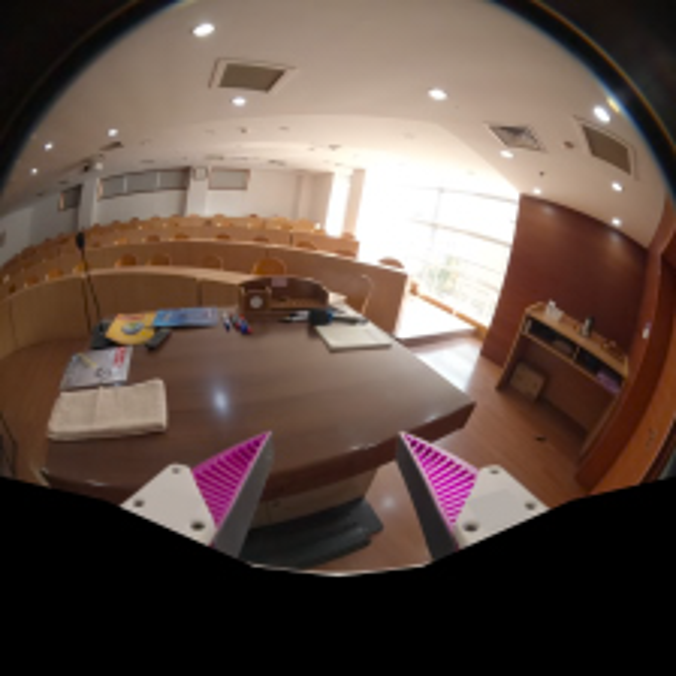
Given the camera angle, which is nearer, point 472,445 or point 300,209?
point 472,445

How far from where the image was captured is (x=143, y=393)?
50.9 centimetres

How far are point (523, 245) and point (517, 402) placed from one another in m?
2.188

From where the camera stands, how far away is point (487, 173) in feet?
8.580

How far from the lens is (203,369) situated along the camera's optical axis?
26.87 inches

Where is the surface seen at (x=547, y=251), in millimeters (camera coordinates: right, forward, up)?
(2864, 2593, 1164)

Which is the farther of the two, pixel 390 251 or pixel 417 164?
pixel 390 251

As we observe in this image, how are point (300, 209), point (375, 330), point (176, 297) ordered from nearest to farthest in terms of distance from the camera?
point (375, 330), point (176, 297), point (300, 209)

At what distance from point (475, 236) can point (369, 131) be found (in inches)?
114.15

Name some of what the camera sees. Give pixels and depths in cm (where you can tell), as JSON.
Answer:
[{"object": "large dark brown oval table", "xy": [258, 408], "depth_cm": 59.4}, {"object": "wooden shelf", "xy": [568, 357]}, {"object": "white sheet", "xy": [354, 336], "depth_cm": 103.6}, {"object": "long wooden counter", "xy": [212, 279], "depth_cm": 209.3}]

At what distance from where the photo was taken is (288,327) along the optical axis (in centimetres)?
103.1

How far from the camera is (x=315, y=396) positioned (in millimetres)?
675

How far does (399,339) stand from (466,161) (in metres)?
2.573

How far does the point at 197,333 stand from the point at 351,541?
1194 mm

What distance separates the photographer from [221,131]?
2.401m

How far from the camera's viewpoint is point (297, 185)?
7121 mm

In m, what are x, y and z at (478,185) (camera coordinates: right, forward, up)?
(2.393, 3.488, 2.592)

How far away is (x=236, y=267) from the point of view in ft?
10.762
